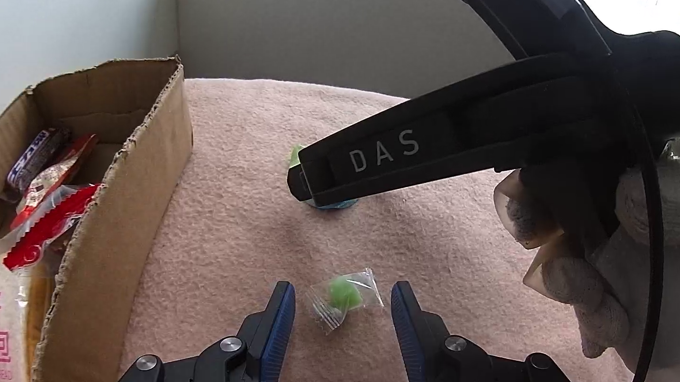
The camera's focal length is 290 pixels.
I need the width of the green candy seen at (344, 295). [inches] roughly 0.5in
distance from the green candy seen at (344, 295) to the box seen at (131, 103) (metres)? roughly 0.177m
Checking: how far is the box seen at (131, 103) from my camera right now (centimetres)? roughly 14.4cm
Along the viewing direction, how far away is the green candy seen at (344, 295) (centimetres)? roughly 12.6cm
